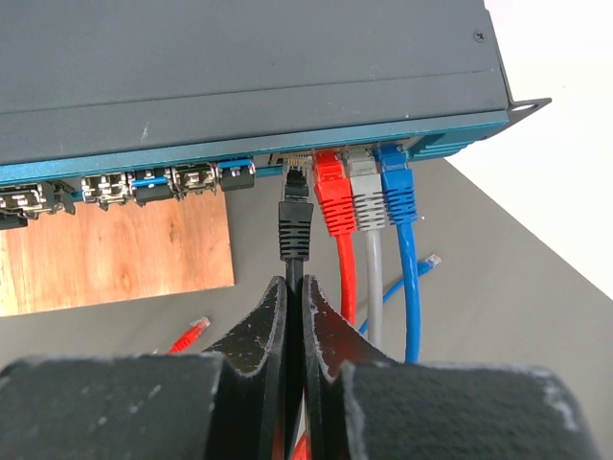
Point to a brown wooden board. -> (115, 254)
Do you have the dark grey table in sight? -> yes
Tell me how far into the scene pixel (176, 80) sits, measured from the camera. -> 12.4cm
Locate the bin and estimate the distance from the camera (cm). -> not visible
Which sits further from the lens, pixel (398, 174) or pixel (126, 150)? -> pixel (398, 174)
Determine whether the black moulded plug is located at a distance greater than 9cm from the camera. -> yes
